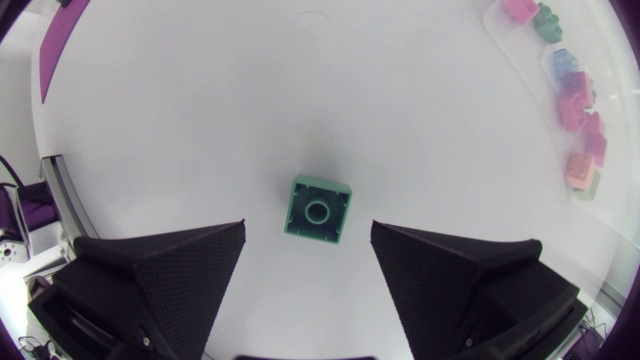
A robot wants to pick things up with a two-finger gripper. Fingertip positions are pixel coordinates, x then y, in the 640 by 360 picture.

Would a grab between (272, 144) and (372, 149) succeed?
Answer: No

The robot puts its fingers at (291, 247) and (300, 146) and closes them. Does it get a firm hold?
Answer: Yes

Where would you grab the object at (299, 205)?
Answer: [[274, 194], [361, 212]]

